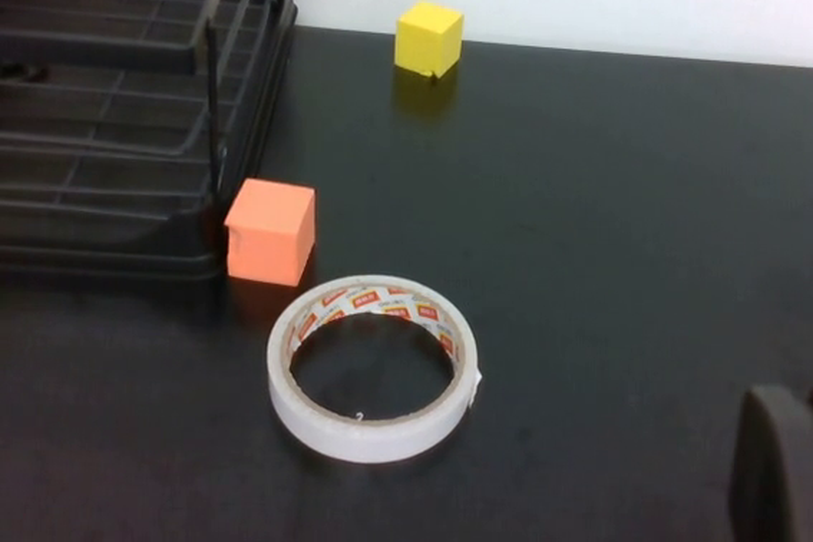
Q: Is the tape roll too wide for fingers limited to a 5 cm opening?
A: Yep.
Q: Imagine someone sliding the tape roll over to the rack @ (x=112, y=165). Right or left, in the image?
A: Left.
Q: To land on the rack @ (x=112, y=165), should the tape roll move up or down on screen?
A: Up.
